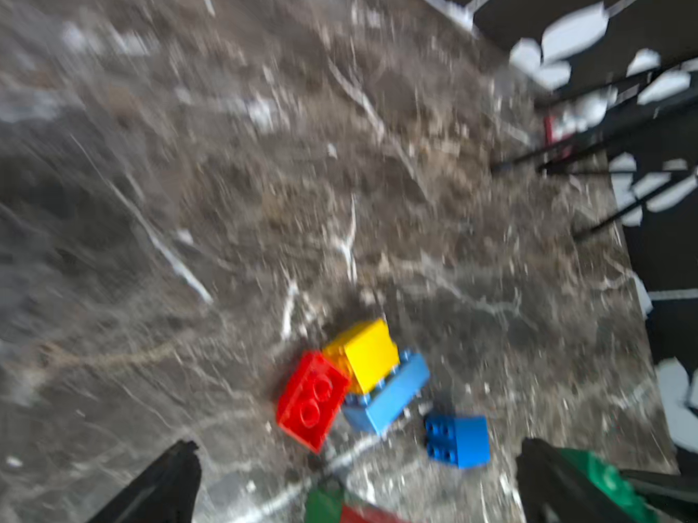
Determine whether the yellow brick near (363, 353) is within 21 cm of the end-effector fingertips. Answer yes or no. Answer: Yes.
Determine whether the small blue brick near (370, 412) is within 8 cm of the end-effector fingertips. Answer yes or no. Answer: No.
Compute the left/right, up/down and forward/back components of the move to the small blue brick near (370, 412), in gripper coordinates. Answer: 1.1 cm to the right, 10.3 cm down, 10.1 cm forward.
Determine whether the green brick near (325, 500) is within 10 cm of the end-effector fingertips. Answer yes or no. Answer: No.
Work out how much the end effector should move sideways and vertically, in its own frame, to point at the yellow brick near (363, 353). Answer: 0.7 cm to the right, 7.5 cm down.
